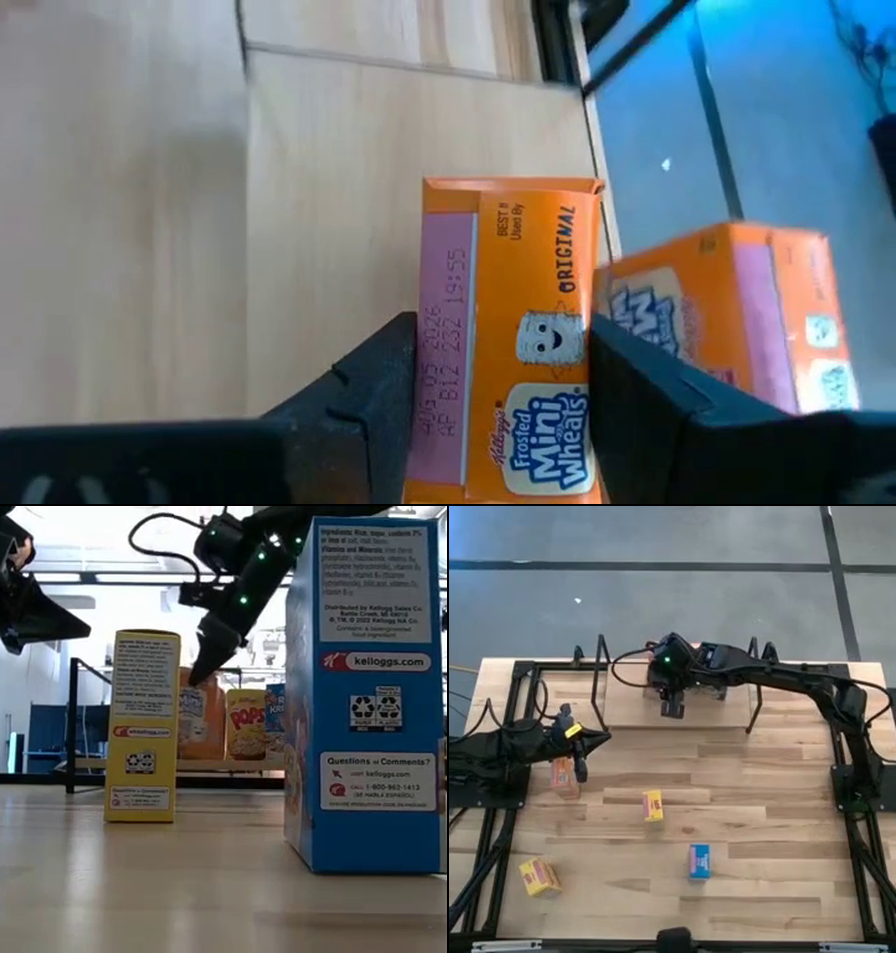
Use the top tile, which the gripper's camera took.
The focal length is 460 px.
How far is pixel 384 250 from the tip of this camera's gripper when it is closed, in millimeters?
125

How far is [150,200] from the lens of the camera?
0.232 m

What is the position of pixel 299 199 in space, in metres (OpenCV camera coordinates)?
(-0.075, -0.025, 0.215)

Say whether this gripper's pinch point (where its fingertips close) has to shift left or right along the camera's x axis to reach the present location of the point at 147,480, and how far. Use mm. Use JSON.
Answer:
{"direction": "left", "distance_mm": 36}

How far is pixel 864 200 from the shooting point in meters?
1.876

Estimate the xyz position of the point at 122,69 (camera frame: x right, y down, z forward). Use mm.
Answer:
(-179, -99, 242)

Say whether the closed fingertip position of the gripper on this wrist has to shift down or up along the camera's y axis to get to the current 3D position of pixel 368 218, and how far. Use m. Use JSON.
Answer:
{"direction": "up", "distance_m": 0.036}

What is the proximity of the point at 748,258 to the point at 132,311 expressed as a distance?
0.848 ft

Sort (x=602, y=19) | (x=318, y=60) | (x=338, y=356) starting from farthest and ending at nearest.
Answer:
1. (x=602, y=19)
2. (x=318, y=60)
3. (x=338, y=356)

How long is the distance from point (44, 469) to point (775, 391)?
0.491 ft

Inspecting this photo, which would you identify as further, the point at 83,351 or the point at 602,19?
the point at 602,19

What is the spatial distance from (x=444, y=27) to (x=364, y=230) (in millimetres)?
181

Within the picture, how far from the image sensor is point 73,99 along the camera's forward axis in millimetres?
230

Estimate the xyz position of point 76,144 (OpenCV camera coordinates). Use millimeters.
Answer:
(-191, -54, 226)

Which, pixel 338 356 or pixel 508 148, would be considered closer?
pixel 338 356

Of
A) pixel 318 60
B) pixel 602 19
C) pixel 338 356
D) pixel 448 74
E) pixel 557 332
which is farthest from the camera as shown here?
pixel 602 19

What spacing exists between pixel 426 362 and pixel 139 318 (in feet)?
0.632

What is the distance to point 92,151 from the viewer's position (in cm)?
22.8

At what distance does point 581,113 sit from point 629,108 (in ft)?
4.918

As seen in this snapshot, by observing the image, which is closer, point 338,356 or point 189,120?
point 338,356

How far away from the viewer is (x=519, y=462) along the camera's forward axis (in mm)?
92

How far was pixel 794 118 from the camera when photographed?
186.3cm

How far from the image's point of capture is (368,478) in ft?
0.209

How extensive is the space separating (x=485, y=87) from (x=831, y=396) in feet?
0.699

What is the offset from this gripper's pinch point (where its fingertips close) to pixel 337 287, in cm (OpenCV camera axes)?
(-6.6, -0.2, 10.3)

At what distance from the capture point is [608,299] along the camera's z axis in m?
0.183

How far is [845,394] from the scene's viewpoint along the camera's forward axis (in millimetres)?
131
